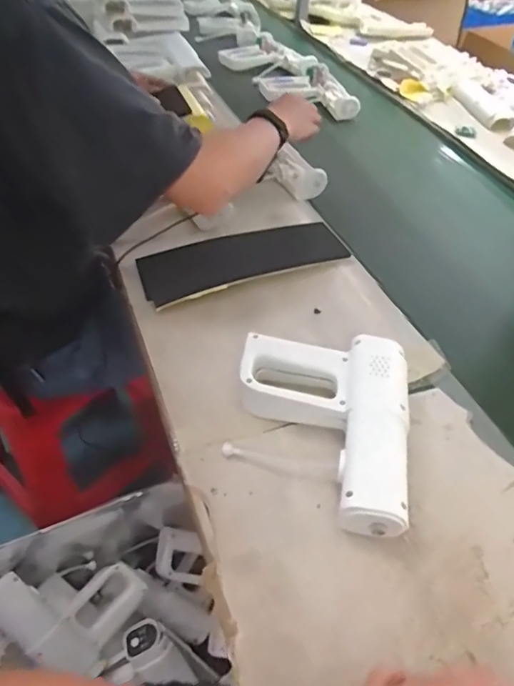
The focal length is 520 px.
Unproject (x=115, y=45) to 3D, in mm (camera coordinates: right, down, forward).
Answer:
(-345, -724, 1273)

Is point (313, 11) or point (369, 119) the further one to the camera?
point (313, 11)

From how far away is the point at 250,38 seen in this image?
5.100ft

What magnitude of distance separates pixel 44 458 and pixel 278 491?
771 mm

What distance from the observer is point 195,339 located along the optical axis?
27.07 inches

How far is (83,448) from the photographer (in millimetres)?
1290

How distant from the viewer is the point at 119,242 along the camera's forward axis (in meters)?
0.782

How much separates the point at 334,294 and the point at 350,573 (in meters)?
0.384

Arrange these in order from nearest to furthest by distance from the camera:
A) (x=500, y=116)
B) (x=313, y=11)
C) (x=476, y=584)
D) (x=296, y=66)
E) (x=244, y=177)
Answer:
(x=476, y=584) → (x=244, y=177) → (x=500, y=116) → (x=296, y=66) → (x=313, y=11)

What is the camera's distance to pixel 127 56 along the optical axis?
1255mm

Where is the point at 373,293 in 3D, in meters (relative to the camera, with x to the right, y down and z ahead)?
(0.171, -0.073, 0.764)

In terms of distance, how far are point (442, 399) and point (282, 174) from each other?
533 mm

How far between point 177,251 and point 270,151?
202mm

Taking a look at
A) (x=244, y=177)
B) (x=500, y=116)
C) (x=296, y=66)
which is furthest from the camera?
(x=296, y=66)

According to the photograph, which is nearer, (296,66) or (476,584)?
(476,584)

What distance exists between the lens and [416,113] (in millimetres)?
1232

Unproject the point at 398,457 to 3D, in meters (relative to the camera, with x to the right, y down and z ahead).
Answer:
(0.136, 0.110, 0.503)

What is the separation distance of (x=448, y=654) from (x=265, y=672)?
151 millimetres

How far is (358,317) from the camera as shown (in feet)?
2.405

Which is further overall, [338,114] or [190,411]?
[338,114]

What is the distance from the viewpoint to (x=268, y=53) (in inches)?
60.34

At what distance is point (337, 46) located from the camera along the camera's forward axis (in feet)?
5.201

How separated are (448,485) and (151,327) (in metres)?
0.407
